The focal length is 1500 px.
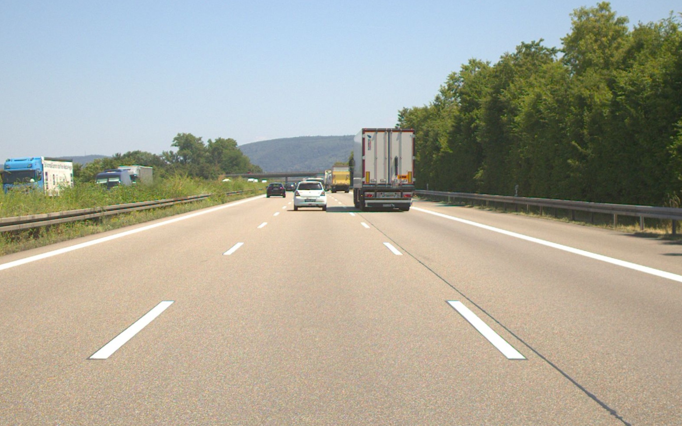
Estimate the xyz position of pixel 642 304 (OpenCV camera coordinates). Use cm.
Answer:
(370, 111, 1845)

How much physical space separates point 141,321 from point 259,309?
6.73 feet

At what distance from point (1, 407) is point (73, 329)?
17.1 feet

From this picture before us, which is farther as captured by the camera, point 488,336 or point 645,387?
point 488,336

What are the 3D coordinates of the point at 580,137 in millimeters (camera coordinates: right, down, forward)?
(11228, -3521, 70339)

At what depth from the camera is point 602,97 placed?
60483mm

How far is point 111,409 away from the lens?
9.96m

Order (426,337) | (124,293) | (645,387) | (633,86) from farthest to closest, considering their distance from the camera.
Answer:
(633,86), (124,293), (426,337), (645,387)

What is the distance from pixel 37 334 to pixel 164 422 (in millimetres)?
5591

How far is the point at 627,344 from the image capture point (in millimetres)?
14039

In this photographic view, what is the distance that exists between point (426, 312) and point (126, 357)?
518 cm

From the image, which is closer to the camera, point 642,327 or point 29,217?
point 642,327

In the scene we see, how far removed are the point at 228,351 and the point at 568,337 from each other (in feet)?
11.4

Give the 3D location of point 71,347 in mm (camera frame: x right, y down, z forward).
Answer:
(-2451, 1209, 13588)

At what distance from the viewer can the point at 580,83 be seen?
71.5m

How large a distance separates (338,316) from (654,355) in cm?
457

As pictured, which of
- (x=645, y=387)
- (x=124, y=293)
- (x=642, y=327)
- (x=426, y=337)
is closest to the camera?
(x=645, y=387)

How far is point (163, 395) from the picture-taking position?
10566 mm

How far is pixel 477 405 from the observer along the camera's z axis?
1026cm

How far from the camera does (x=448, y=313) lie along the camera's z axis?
17.3 metres

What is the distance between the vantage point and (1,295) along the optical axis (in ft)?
64.1

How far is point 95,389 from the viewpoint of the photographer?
1092 cm

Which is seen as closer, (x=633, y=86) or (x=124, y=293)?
(x=124, y=293)
